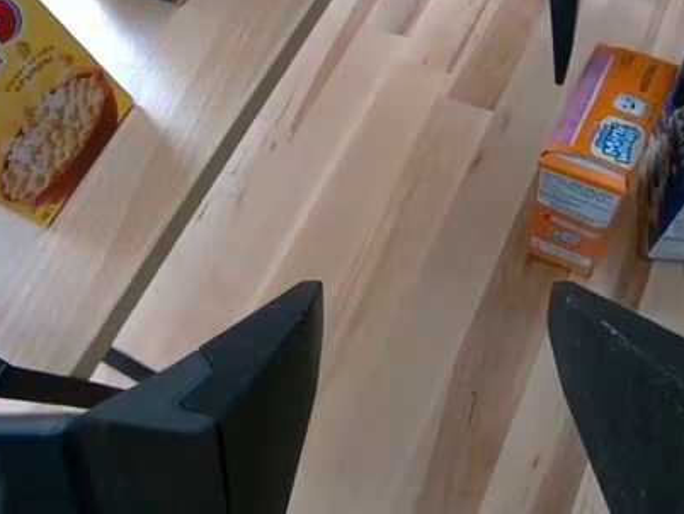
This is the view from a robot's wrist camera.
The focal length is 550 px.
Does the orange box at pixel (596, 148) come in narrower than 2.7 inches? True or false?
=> true
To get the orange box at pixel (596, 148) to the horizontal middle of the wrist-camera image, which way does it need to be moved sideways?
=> left
